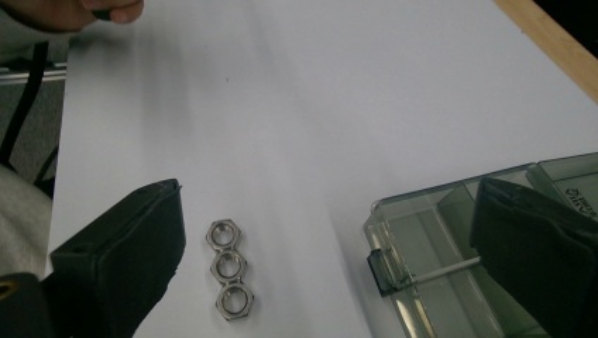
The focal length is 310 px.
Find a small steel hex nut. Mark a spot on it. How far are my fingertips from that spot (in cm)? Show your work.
Where the fingertips would meet: pixel (322, 186), depth ≈ 11.2 cm
Small steel hex nut: pixel (223, 227), depth ≈ 21.0 cm
Forward = object depth - fingertip depth = 21.0 - 11.2 = 9.8 cm
Right of the fingertips ≈ -6.0 cm
Down from the fingertips ≈ 3.4 cm
Straight-line distance = sqrt(forward^2 + right^2 + down^2) = sqrt(9.8^2 + (-6.0)^2 + 3.4^2) = 12.0 cm
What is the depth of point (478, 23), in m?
0.37
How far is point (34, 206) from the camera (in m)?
0.27
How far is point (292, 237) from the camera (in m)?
0.21
